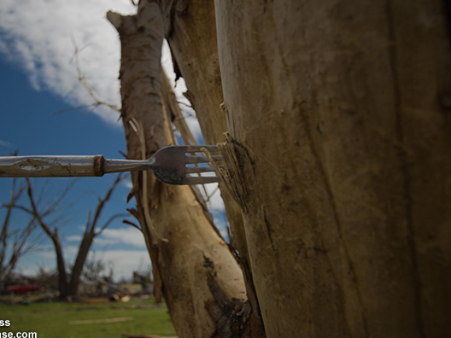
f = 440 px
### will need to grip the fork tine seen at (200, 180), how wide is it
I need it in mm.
5 mm

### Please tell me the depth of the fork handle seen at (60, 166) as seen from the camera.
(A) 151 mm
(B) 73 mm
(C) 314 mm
(C)

